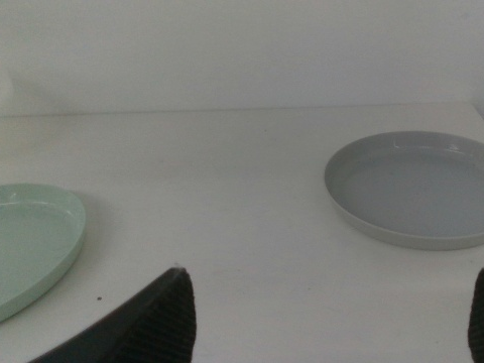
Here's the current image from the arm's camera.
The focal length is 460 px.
How far must the jaws travel forward to reach the level of the light grey bowl at [427, 187]? 30.9 cm
The light grey bowl at [427, 187], left or right of the fingertips, and how much? 10.6 cm right
Looking at the gripper, is the mint green bowl at [21, 247] off to its left or its right? left
If the gripper moves 30 cm in the direction it points, is it still short of the mint green bowl at [21, 247], or not? True or false? false
